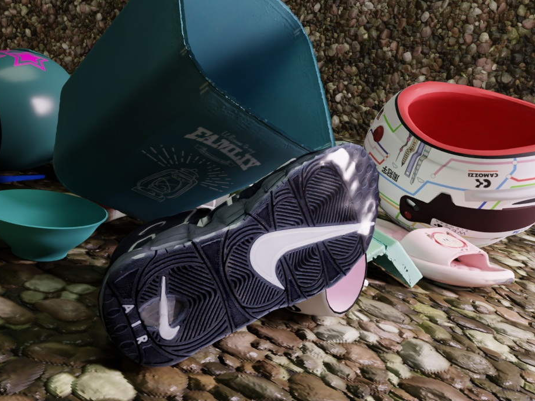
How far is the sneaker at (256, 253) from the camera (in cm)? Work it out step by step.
Edge pixels: (101, 321), (378, 186)
Physical span parallel to the image plane ≈ 25.8 cm
Span in pixels = √((378 - 101)² + (321 - 186)²) = 308 px
Focal length ≈ 540 px
Depth = focal length · physical span / span in pixels = 540 · 25.8 / 308 = 45.2 cm
